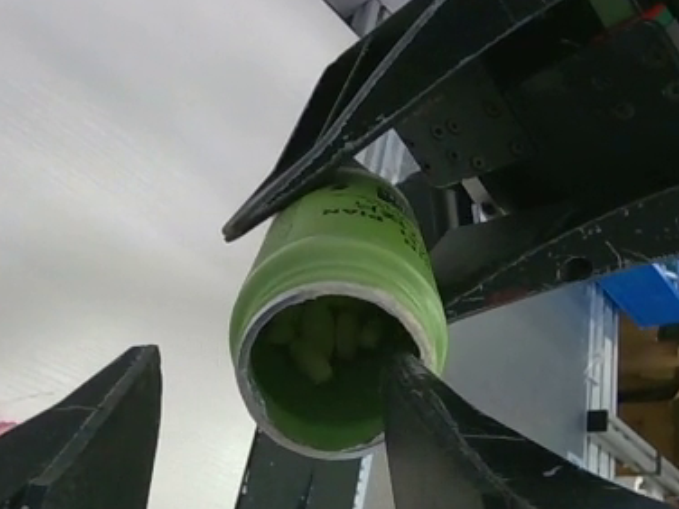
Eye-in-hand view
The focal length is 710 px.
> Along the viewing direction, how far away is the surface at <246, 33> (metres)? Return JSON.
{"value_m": 0.625}
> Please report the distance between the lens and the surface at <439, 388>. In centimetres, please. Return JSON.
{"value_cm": 12.1}
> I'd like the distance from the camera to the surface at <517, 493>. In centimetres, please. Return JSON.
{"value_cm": 7.9}
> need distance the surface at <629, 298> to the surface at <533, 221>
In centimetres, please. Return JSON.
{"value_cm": 90.9}
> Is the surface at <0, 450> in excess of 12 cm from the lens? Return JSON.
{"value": false}
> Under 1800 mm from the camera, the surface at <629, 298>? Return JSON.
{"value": true}
